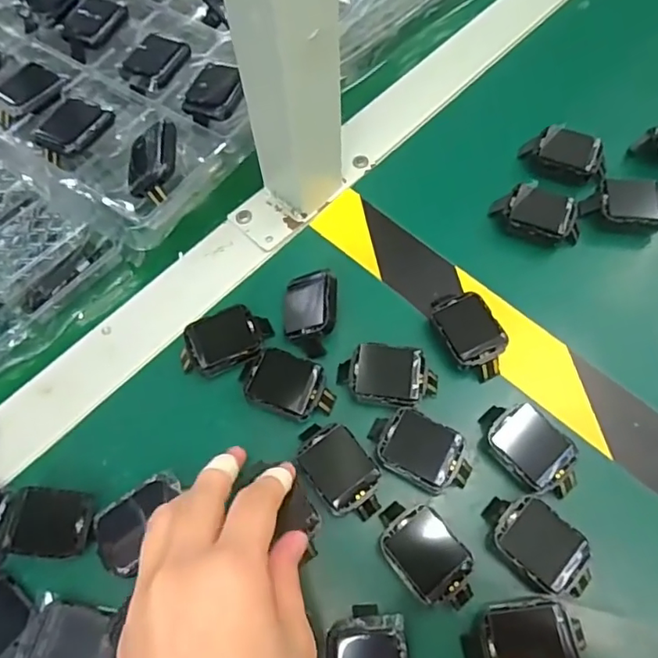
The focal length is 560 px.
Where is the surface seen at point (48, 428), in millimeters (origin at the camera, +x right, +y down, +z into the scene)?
(-158, 56, 312)

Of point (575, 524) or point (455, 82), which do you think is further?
point (455, 82)

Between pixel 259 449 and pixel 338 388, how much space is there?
0.055m

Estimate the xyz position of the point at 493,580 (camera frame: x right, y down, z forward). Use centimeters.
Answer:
(8.0, 12.2, 27.0)

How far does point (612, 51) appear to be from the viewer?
0.420 meters

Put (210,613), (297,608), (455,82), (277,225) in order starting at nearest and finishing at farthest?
(210,613), (297,608), (277,225), (455,82)

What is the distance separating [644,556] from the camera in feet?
0.883

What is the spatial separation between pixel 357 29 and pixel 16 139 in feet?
0.780

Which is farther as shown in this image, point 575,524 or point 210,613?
point 575,524

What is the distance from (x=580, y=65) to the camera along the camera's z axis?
421 mm

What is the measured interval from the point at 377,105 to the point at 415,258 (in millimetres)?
128

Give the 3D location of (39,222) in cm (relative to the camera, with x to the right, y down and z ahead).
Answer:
(-18.1, -6.7, 34.8)

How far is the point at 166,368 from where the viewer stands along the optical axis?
1.054 ft

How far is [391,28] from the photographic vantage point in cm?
41.5

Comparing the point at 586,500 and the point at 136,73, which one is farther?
the point at 136,73

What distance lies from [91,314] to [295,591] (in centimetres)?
21.3

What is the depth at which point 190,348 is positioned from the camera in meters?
0.312

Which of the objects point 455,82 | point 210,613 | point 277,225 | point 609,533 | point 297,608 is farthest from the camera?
point 455,82

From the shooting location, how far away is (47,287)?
1.095 feet

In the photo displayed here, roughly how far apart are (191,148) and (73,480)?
0.212m

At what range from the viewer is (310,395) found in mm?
299

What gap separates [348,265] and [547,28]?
25.8cm

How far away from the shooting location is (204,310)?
334mm
